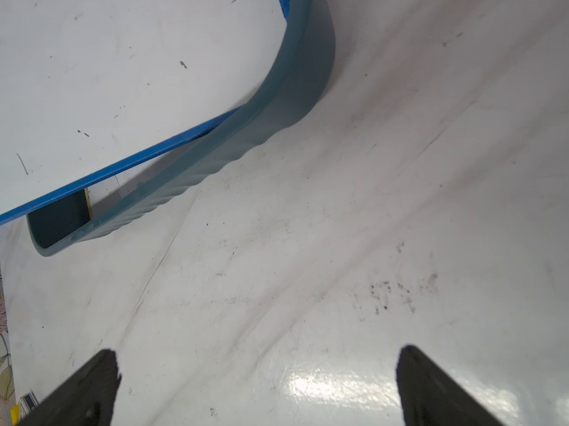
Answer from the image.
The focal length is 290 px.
Prompt: please estimate depth for the blue-rimmed whiteboard seen at 74,73
I need it in cm.
Response: Approx. 18.0 cm

Prompt: How far apart, point to point, are the point at 487,220 and the point at 145,362 (cm)?
Response: Approx. 32.5 cm

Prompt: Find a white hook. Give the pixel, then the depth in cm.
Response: I'd need a view that shows the white hook, and this one doesn't.

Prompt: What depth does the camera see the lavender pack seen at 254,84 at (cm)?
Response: I don't see a lavender pack.

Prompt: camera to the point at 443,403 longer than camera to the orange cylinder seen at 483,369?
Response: The camera can't see the orange cylinder from here.

